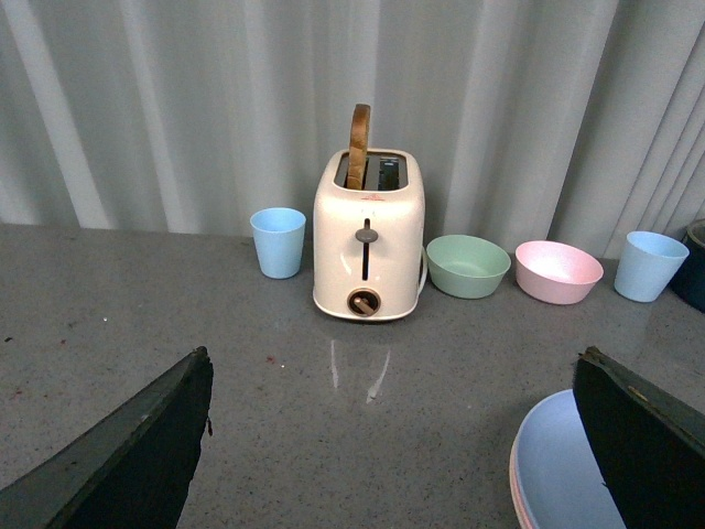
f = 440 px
How far must you still advance to be level with the light blue plate at pixel (552, 493)?
approx. 14.3 centimetres

For the light blue plate at pixel (552, 493), what's the left/right correction for the gripper?
right by 15.7 centimetres

Looking through the wrist camera, do I go up or down to face the light blue plate at pixel (552, 493) head-on?
down

